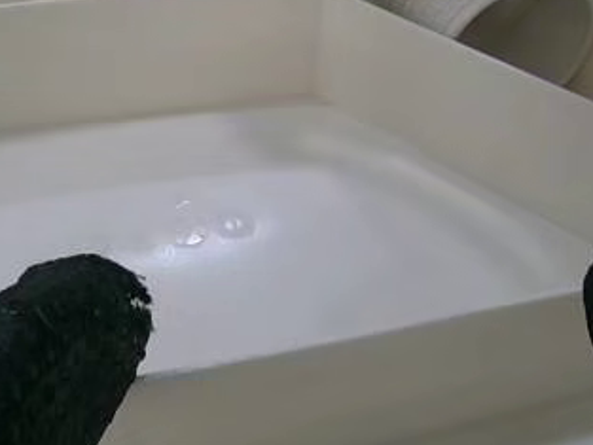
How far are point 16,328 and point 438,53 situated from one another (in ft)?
0.533

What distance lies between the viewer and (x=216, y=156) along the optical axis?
214 mm

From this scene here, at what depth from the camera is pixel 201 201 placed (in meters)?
0.201

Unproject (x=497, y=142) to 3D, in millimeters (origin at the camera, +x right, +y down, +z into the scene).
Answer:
(55, -22, 213)

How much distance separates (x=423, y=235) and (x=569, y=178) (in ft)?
0.140

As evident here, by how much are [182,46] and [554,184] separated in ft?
0.355

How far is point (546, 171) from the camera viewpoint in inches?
8.15

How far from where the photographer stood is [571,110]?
20.0cm

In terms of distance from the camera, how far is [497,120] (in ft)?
0.692

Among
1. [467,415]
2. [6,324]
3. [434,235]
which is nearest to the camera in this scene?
[6,324]

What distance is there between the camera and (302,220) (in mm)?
199

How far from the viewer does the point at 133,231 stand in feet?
0.631

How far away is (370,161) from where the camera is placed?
0.718 ft

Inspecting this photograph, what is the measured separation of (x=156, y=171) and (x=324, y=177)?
4.6 centimetres

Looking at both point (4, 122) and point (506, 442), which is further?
point (4, 122)

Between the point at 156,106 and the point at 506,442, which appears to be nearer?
the point at 506,442

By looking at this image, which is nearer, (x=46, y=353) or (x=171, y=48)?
(x=46, y=353)

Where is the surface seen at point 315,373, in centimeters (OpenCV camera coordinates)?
(0.3, 2.5, 12.6)

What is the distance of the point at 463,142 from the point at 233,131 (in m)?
0.065

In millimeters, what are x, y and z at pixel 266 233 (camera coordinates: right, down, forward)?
(-8, 3, 194)

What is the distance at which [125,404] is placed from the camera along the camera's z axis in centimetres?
12.0

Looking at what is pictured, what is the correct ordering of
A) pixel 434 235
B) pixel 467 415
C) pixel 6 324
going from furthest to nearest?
pixel 434 235, pixel 467 415, pixel 6 324

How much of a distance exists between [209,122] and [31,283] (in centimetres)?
14.4
